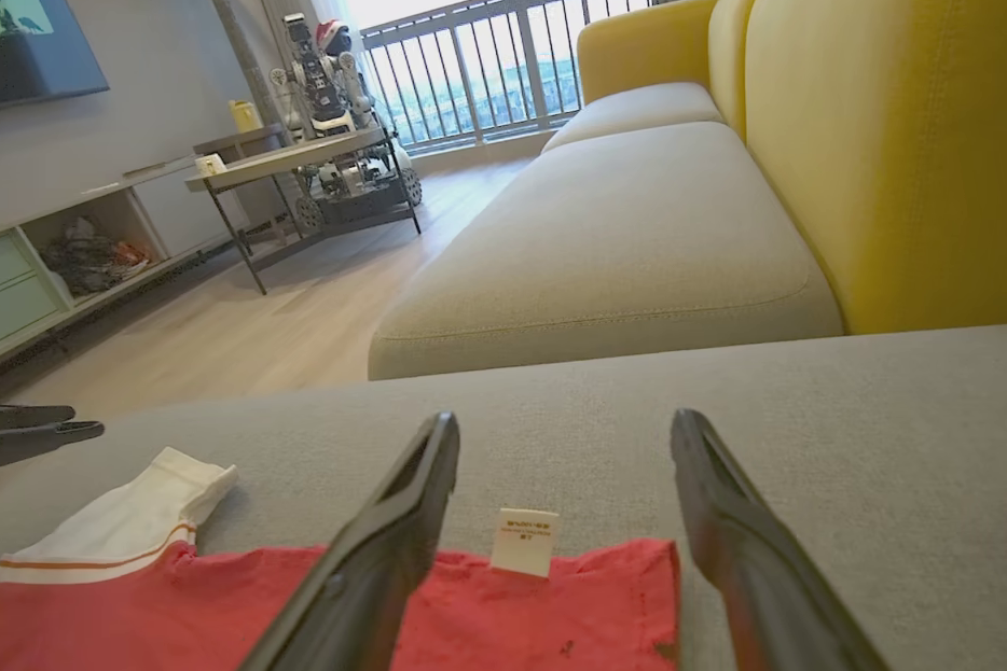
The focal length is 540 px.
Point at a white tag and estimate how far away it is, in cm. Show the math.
Position in the image: (525, 541)
Endpoints: (518, 572), (530, 509)
Size in pixels = √((530 − 518)² + (572 − 509)²) = 64 px
Physical size ≈ 3.2 cm
Depth = focal length × physical size ÷ size in pixels = 540 × 3.2 ÷ 64 = 27.0 cm
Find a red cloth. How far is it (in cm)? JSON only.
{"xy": [534, 642], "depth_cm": 21.1}
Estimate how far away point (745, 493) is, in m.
0.083
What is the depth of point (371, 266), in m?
2.072
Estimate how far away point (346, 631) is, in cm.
6.4
